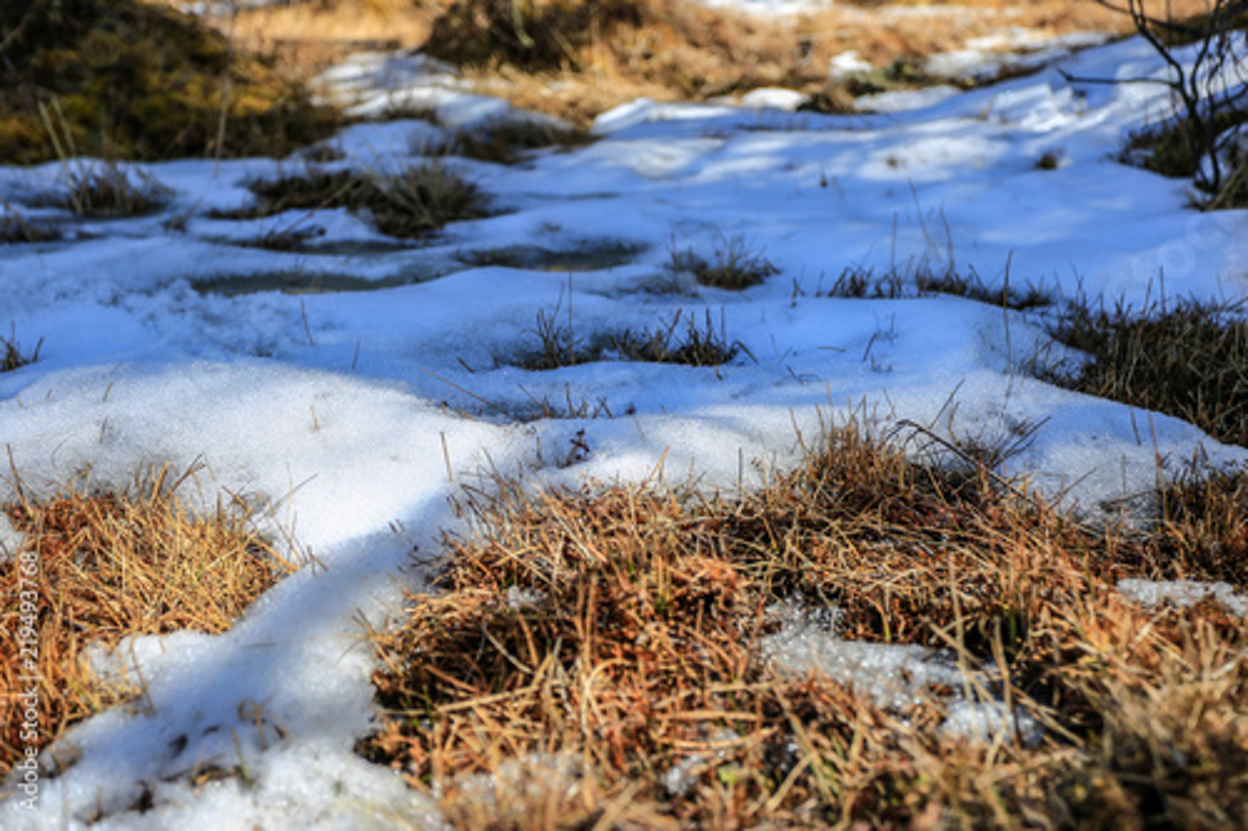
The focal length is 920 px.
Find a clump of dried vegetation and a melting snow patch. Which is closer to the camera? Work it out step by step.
Clump of dried vegetation: pixel (375, 198), depth ≈ 217.1 cm
Melting snow patch: pixel (894, 675), depth ≈ 82.5 cm
Comparison: 82.5 < 217.1
Closer to the camera: melting snow patch
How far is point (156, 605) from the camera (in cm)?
88.0
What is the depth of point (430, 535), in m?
0.95
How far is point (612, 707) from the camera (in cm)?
78.0
